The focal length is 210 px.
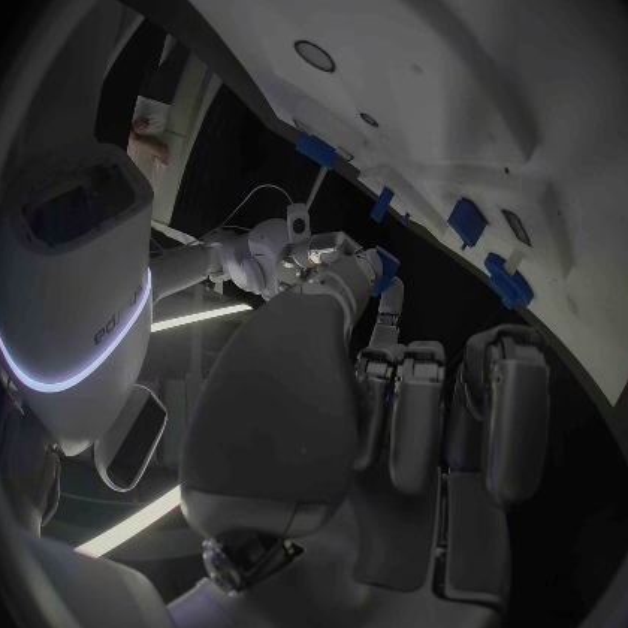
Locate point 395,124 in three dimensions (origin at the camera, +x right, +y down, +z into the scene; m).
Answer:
(0.042, -0.083, 0.085)

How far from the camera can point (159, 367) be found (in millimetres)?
2148

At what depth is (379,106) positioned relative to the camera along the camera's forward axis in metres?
0.08

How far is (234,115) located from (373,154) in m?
1.33

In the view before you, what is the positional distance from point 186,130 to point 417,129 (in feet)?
5.51

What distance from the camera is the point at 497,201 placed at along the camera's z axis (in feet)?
0.22

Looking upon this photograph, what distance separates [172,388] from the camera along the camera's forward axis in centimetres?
215.9

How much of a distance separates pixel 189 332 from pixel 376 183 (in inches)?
104.66

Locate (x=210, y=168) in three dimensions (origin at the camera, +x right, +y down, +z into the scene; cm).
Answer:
(-71.5, -78.7, 114.7)

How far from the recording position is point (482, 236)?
0.480ft

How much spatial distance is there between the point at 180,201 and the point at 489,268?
5.570 feet

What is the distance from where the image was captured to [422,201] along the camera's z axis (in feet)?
0.67

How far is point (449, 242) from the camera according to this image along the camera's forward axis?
0.30 metres

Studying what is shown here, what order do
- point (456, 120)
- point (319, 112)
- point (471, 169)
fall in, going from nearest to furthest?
point (456, 120) < point (471, 169) < point (319, 112)

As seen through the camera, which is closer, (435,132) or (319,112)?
(435,132)

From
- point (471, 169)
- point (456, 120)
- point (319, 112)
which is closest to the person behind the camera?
point (456, 120)

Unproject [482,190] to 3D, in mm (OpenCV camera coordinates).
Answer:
(83, -52, 72)

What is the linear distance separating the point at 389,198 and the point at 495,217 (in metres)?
0.17

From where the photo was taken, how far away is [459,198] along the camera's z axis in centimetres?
10.4

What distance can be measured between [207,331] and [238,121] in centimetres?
203.6

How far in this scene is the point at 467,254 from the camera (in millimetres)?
259

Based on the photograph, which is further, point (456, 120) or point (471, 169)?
point (471, 169)
